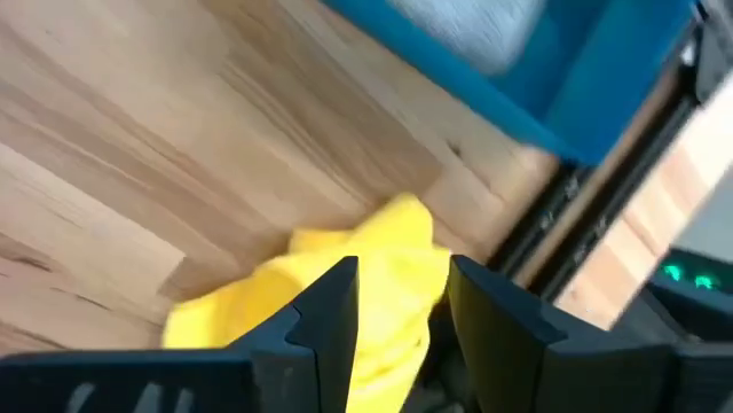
Input: What planar nudge makes the fingers point straight at the yellow towel at (384, 275) in mm?
Output: Adjust 3 mm to the left and 63 mm down.
Input: Tell me the along-axis distance from the gripper's tips to the yellow towel at (384, 275). Answer in mm.
Output: That'd be 102 mm.
